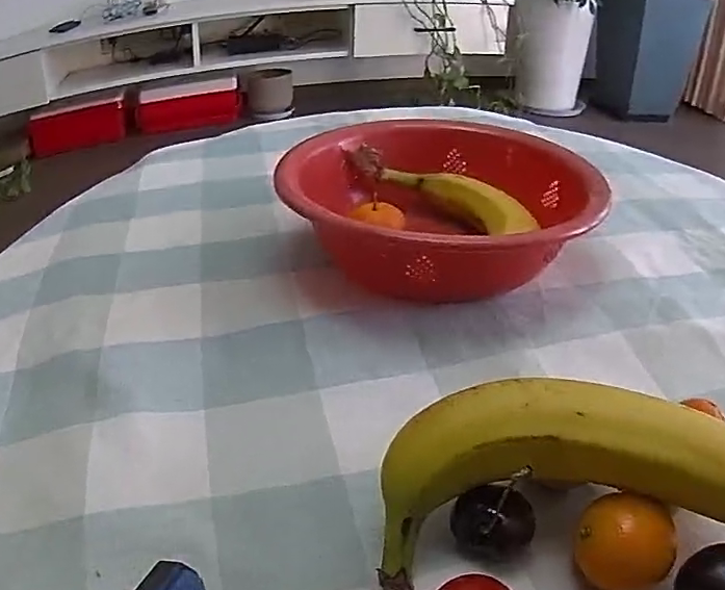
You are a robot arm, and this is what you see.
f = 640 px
Compared to the surface at (301,264), how much farther from the lens is the surface at (654,93)? No need to be exact.
Answer: About 1800 millimetres.
Camera-wise, the surface at (386,49) or the surface at (263,221), which is closer?
Answer: The surface at (263,221).
what depth is the surface at (257,353) at
No need to be exact.
Answer: About 328 millimetres.
What's the distance to the surface at (23,307) from the camera position? No need to be exact.
Answer: About 369 millimetres.
